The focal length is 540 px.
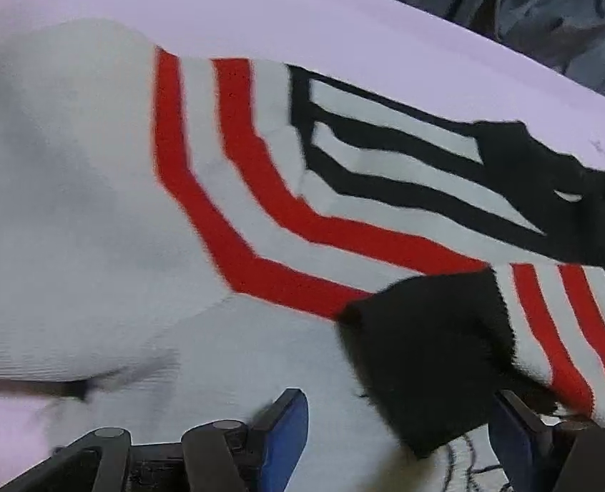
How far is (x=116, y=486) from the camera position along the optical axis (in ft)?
0.258

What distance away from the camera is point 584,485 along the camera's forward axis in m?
0.070

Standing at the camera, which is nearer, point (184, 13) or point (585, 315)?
point (585, 315)

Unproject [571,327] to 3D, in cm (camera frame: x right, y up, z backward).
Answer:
(12.7, -3.8, -23.0)

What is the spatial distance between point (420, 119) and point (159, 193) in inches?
6.76

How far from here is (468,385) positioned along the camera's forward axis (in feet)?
0.635

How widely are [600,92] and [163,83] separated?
1.400 m

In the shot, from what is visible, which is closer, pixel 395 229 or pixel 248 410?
pixel 248 410

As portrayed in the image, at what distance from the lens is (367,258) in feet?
0.741

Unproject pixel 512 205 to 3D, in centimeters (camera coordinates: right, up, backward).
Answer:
(11.9, 2.4, -28.8)

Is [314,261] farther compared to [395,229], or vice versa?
[395,229]

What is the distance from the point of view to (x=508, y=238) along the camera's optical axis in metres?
0.266

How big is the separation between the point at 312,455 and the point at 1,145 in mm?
175

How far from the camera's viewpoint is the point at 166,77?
0.814 feet

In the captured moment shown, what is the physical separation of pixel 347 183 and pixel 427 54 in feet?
0.617

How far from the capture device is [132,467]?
91 millimetres

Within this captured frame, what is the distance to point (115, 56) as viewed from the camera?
0.761 feet
